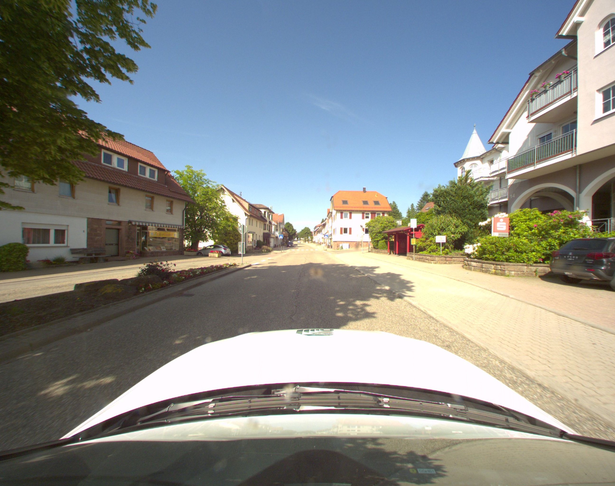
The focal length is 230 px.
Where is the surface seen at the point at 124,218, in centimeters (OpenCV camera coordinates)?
(-1407, -170, 1727)

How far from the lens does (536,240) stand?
10.1 meters

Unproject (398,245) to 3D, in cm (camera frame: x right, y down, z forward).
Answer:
(839, 35, 2242)

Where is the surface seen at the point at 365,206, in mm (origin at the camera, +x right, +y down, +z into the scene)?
(10097, -6655, 43640)

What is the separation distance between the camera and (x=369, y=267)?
13717 mm

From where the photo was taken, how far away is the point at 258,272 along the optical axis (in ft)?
38.8

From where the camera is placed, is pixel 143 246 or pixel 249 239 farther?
pixel 249 239

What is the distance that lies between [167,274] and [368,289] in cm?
678

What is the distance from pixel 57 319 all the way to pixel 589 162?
67.4 ft

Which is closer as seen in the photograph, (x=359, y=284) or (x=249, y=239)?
(x=359, y=284)

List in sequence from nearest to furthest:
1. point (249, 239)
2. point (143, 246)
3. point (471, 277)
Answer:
point (471, 277), point (143, 246), point (249, 239)

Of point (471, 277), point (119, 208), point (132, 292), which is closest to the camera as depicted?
point (132, 292)

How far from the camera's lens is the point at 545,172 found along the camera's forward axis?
13.4 meters

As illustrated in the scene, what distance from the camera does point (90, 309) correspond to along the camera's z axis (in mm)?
4705

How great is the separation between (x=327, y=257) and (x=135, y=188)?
55.5 ft

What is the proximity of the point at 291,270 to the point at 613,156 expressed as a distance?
16149 millimetres

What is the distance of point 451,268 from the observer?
12500 mm

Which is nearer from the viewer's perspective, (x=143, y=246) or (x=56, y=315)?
(x=56, y=315)

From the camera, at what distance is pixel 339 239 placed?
142ft

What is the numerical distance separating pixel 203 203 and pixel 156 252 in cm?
898

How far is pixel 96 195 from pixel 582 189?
28.5 meters

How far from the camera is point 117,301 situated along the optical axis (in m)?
5.40

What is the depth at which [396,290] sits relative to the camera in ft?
23.2
